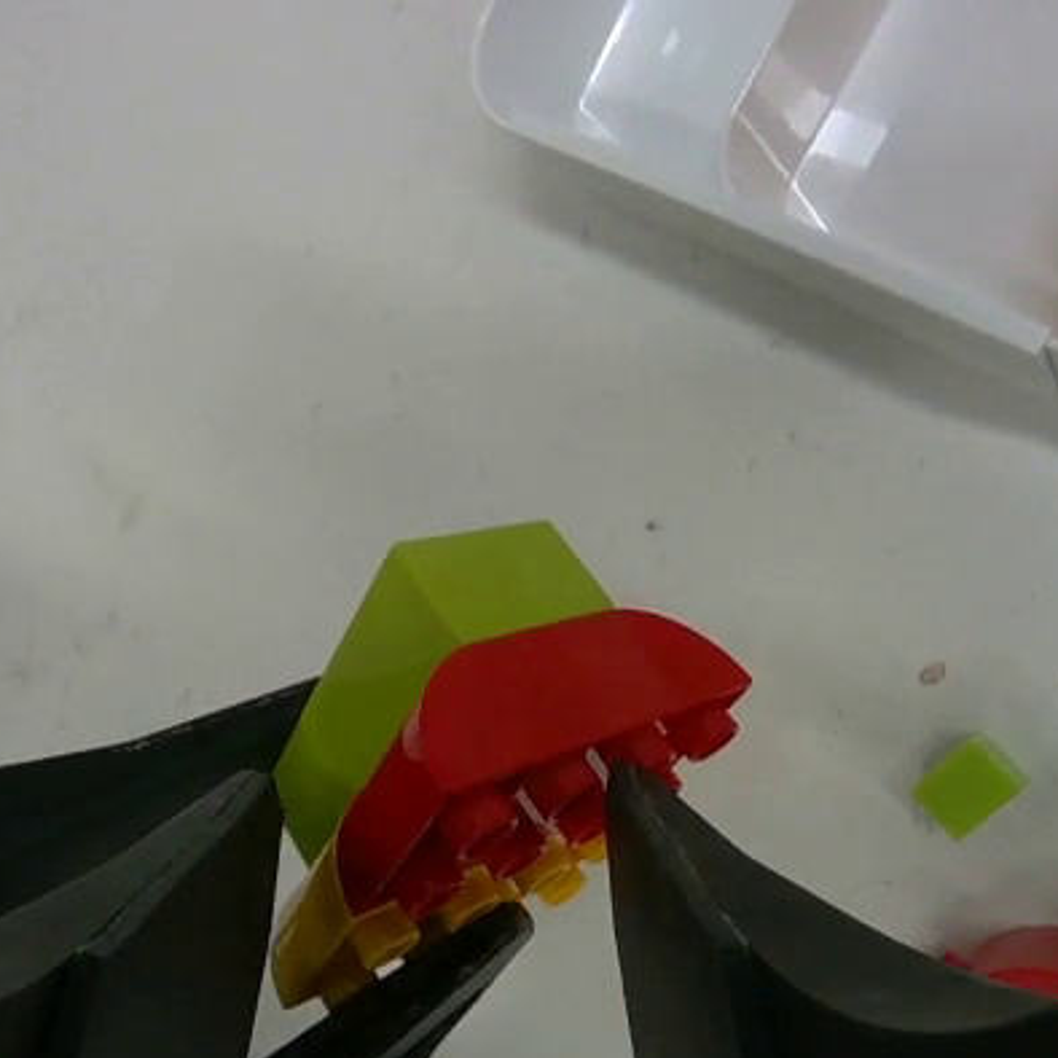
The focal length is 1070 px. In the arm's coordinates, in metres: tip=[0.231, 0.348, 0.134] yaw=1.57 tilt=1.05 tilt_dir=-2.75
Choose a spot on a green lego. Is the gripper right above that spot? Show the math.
Green lego: pixel (970, 780)
Going straight down, the gripper lands at: (440, 789)
Offset right in the picture ≈ 0.054 m
Offset up in the picture ≈ -0.004 m
Picture right, in the arm's axes = (cos(yaw), sin(yaw)) = (cos(1.57), sin(1.57)) = (0.001, 1.000)
Picture up, in the arm's axes = (-sin(yaw), cos(yaw)) = (-1.000, 0.001)
Move = offset right × picture right + offset up × picture up = 0.054 × (0.001, 1.000) + (-0.004) × (-1.000, 0.001) = (0.004, 0.054) m
New position = tip + move = (0.231, 0.348) + (0.004, 0.054) = (0.235, 0.402) m
Length of the move = √(0.004² + 0.054²) = 0.054 m
Lined up (within 0.02 m)? 0.054 ≥ 0.02, so no
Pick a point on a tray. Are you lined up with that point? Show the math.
Tray: pixel (922, 159)
Going straight down, the gripper lands at: (440, 789)
Offset right in the picture ≈ 0.049 m
Offset up in the picture ≈ 0.120 m
Picture right, in the arm's axes = (cos(yaw), sin(yaw)) = (cos(1.57), sin(1.57)) = (0.001, 1.000)
Picture up, in the arm's axes = (-sin(yaw), cos(yaw)) = (-1.000, 0.001)
Move = offset right × picture right + offset up × picture up = 0.049 × (0.001, 1.000) + 0.120 × (-1.000, 0.001) = (-0.120, 0.049) m
New position = tip + move = (0.231, 0.348) + (-0.120, 0.049) = (0.111, 0.397) m
Length of the move = √((-0.120)² + 0.049²) = 0.130 m
Lined up (within 0.02 m)? 0.130 ≥ 0.02, so no
